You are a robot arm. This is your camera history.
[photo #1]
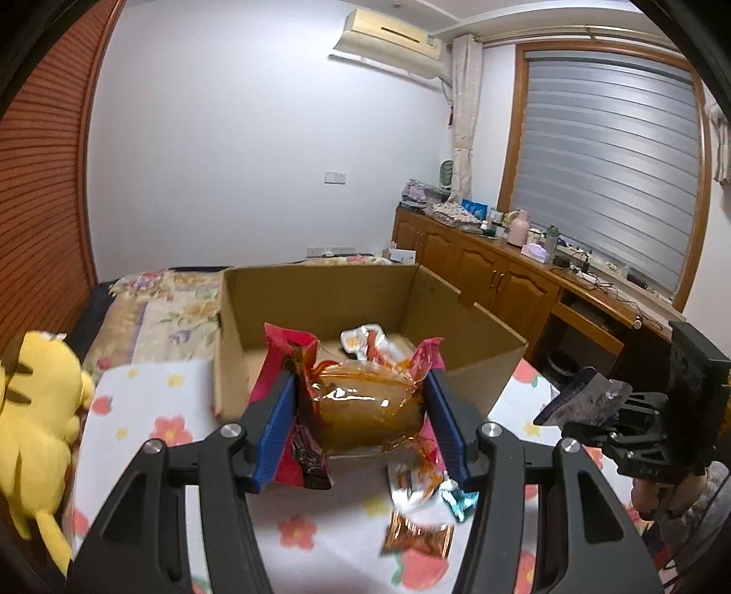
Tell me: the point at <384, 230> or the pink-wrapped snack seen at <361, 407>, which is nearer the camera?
The pink-wrapped snack seen at <361, 407>.
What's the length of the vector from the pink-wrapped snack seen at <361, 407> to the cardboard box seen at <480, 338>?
26.6 cm.
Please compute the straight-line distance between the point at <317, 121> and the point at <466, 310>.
187.2 cm.
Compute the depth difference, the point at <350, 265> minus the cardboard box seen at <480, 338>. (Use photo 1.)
6.3 cm.
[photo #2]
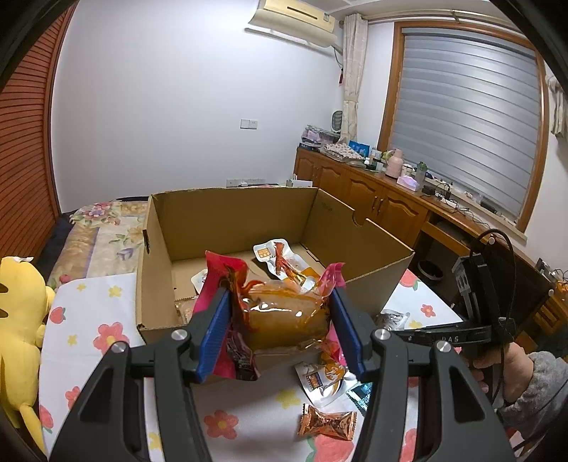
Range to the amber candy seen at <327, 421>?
14.8 cm.
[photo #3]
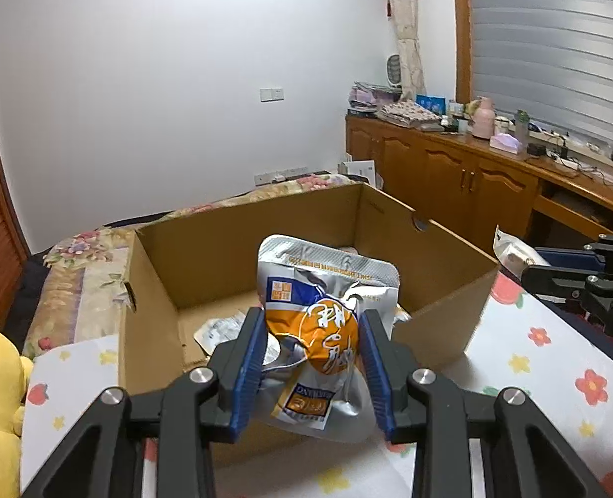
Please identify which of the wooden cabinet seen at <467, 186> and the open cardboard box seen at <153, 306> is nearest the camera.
The open cardboard box.
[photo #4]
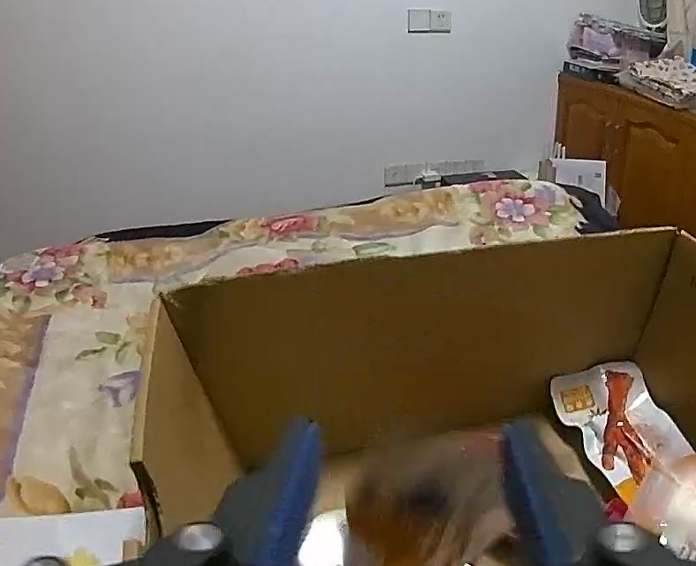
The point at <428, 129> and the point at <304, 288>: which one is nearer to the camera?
The point at <304, 288>.
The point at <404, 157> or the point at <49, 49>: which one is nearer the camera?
The point at <49, 49>.
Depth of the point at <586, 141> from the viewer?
189.5 cm.
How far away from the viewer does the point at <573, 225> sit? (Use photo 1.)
133.3 cm.
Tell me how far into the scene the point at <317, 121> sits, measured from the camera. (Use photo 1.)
164.1 cm.
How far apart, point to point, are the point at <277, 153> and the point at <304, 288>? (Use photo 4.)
173.0 cm.
